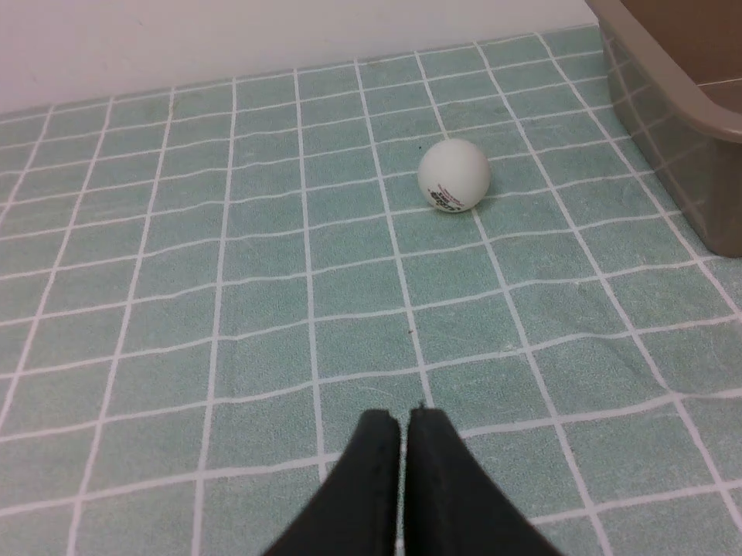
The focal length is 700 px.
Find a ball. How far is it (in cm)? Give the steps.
Location: (454, 175)
Edges: (431, 147), (477, 204)
Size in the image = √((477 − 431)² + (204 − 147)²) = 73 px
Actual size ≈ 3.7 cm
Distance = focal length × actual size ÷ size in the image = 700 × 3.7 ÷ 73 = 35.5 cm
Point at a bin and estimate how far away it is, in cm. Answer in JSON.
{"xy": [739, 127], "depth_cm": 24.6}
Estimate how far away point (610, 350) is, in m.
0.282
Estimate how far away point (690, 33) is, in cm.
42.6
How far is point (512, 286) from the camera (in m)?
0.314
